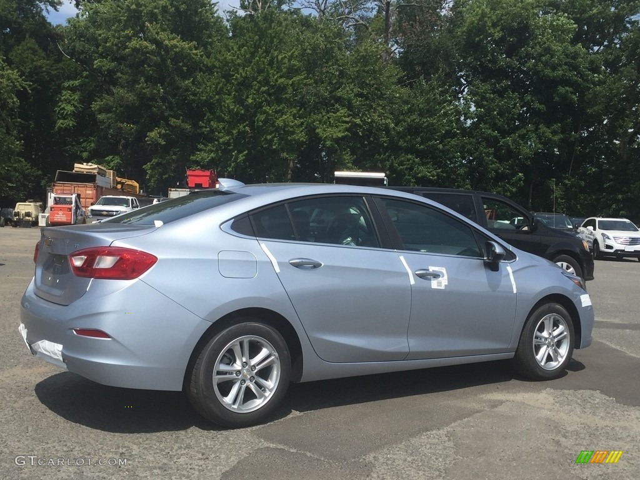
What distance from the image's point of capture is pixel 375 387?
569cm

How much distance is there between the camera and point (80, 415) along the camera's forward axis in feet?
15.4

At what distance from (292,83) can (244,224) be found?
3489 centimetres

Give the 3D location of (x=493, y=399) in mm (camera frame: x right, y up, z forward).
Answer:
(1381, -1267, 5375)

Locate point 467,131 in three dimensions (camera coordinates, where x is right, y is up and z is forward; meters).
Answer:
(8.36, 6.16, 38.31)

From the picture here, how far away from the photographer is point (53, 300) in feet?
14.7

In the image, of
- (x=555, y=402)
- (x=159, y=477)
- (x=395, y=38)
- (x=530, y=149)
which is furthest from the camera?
(x=395, y=38)

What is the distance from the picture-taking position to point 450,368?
6441 millimetres

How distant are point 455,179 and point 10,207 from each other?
30296 mm

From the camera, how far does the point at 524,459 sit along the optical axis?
4113 mm

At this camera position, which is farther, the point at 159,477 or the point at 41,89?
the point at 41,89

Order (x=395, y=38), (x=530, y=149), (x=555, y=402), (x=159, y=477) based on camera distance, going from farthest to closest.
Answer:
1. (x=395, y=38)
2. (x=530, y=149)
3. (x=555, y=402)
4. (x=159, y=477)

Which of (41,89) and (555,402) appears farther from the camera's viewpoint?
(41,89)

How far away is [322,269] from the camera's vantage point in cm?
473

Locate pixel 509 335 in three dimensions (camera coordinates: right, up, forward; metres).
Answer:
(1.59, -0.80, 5.65)

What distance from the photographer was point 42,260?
4.86m

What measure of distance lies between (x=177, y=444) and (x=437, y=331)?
215cm

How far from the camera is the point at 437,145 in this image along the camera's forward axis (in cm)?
3734

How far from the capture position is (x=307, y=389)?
18.4 feet

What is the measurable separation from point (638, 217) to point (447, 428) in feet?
125

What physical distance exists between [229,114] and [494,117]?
14808mm

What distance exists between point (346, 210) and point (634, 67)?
38639mm
